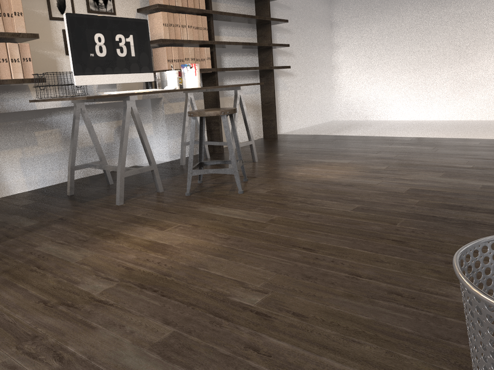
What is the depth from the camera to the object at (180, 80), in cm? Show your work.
Edges: (179, 69), (180, 88)
Real size across the view ≈ 15.1 cm
Size in the image = √((180 − 179)² + (88 − 69)²) = 19 px
Focal length ≈ 430 px
Depth = focal length × real size / size in the image = 430 × 15.1 / 19 = 341.7 cm
